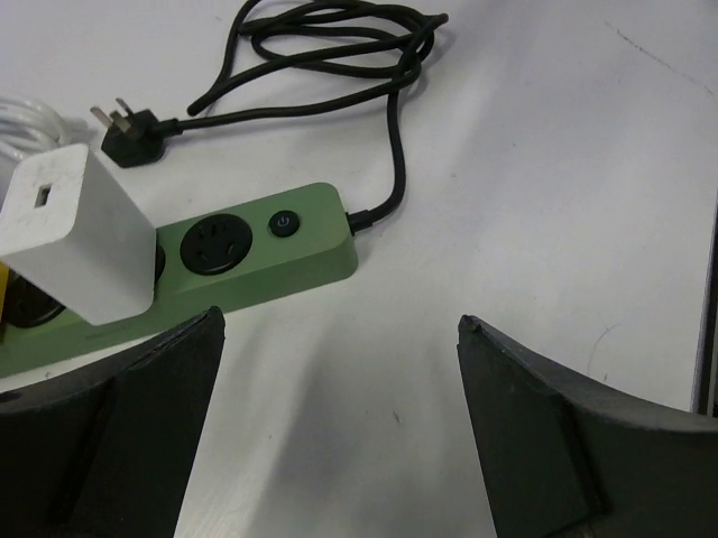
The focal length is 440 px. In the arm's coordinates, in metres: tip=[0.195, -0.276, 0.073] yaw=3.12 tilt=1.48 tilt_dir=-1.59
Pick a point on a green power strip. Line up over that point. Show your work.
Green power strip: at (307, 254)
Going straight down, the gripper lands at: (361, 387)
Offset right in the image ≈ -0.022 m
Offset up in the image ≈ 0.056 m
Image right, in the arm's axes = (cos(yaw), sin(yaw)) = (cos(3.12), sin(3.12)) = (-1.000, 0.022)
Image up, in the arm's axes = (-sin(yaw), cos(yaw)) = (-0.022, -1.000)
Move = offset right × image right + offset up × image up = -0.022 × (-1.000, 0.022) + 0.056 × (-0.022, -1.000) = (0.021, -0.056) m
Goal = tip + move = (0.195, -0.276) + (0.021, -0.056) = (0.216, -0.332) m
Distance to move = √(0.021² + (-0.056)²) = 0.060 m
Already lined up (within 0.02 m)? 0.060 ≥ 0.02, so no
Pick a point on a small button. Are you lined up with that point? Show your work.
Small button: at (285, 221)
Going straight down, the gripper lands at: (361, 387)
Offset right in the image ≈ -0.035 m
Offset up in the image ≈ 0.075 m
Image right, in the arm's axes = (cos(yaw), sin(yaw)) = (cos(3.12), sin(3.12)) = (-1.000, 0.022)
Image up, in the arm's axes = (-sin(yaw), cos(yaw)) = (-0.022, -1.000)
Move = offset right × image right + offset up × image up = -0.035 × (-1.000, 0.022) + 0.075 × (-0.022, -1.000) = (0.033, -0.076) m
Goal = tip + move = (0.195, -0.276) + (0.033, -0.076) = (0.228, -0.352) m
Distance to move = √(0.033² + (-0.076)²) = 0.083 m
Lined up (within 0.02 m)? 0.083 ≥ 0.02, so no
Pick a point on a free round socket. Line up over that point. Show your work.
Free round socket: at (218, 241)
Going straight down, the gripper lands at: (361, 387)
Offset right in the image ≈ -0.067 m
Offset up in the image ≈ 0.066 m
Image right, in the arm's axes = (cos(yaw), sin(yaw)) = (cos(3.12), sin(3.12)) = (-1.000, 0.022)
Image up, in the arm's axes = (-sin(yaw), cos(yaw)) = (-0.022, -1.000)
Move = offset right × image right + offset up × image up = -0.067 × (-1.000, 0.022) + 0.066 × (-0.022, -1.000) = (0.066, -0.067) m
Goal = tip + move = (0.195, -0.276) + (0.066, -0.067) = (0.261, -0.343) m
Distance to move = √(0.066² + (-0.067)²) = 0.094 m
Already lined up (within 0.02 m)? 0.094 ≥ 0.02, so no
